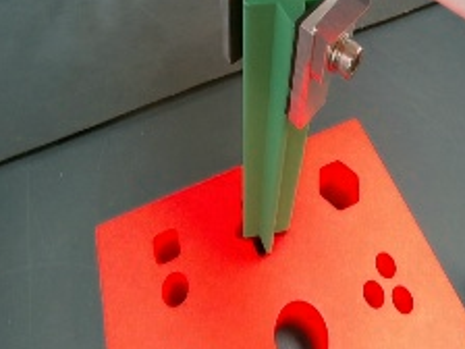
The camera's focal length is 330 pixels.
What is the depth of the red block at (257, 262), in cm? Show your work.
Actual span ≈ 24.2 cm
Edges: (100, 262), (436, 262)
Span in pixels = 436 - 100 = 336 px
Distance = focal length * actual span / span in pixels = 330 * 24.2 / 336 = 23.8 cm
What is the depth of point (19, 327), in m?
0.251
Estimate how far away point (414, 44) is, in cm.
42.4
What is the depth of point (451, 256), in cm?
29.3
